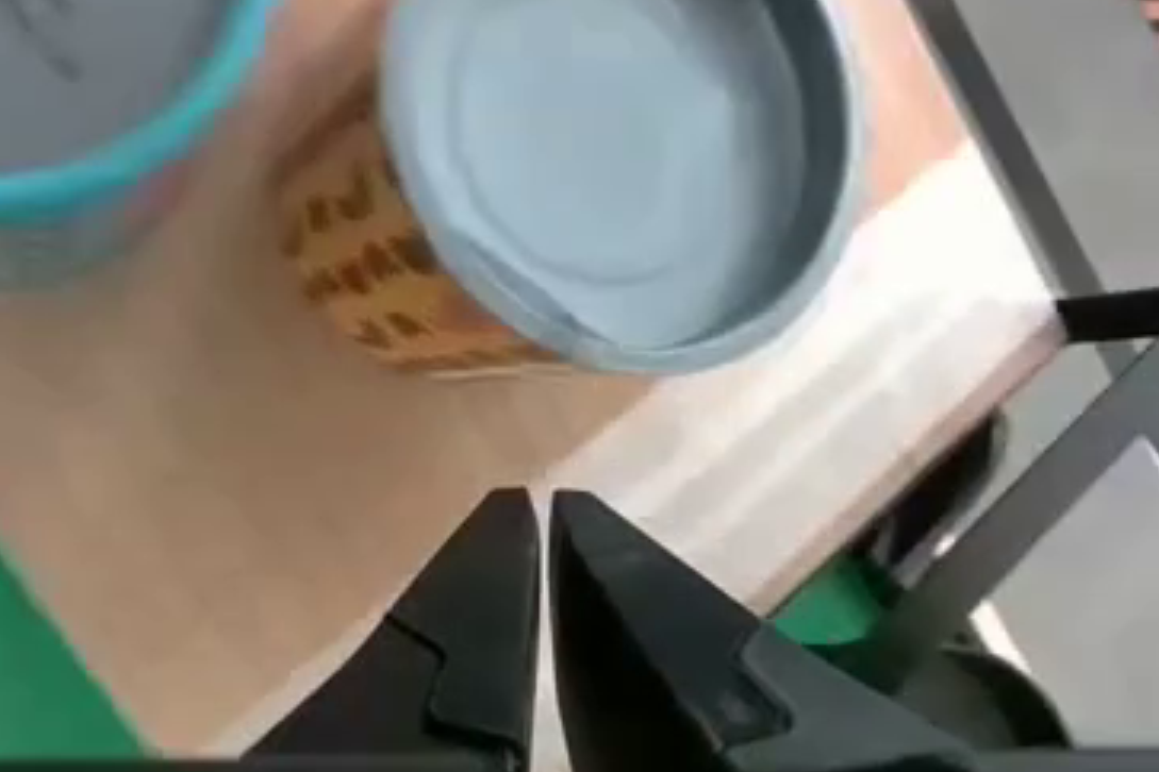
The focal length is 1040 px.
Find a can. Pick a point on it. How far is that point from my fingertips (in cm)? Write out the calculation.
Where the fingertips would meet: pixel (562, 547), depth ≈ 10.9 cm
Can: pixel (573, 189), depth ≈ 12.1 cm
Ahead = object depth − fingertip depth = 12.1 − 10.9 = 1.2 cm
Right of the fingertips ≈ 0.2 cm
Down from the fingertips ≈ -3.9 cm
Total distance = √(ahead² + right² + down²) = √(1.2² + 0.2² + (-3.9)²) = 4.1 cm
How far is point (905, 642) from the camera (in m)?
0.17
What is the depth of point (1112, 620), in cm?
162.1
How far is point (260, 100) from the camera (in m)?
0.17
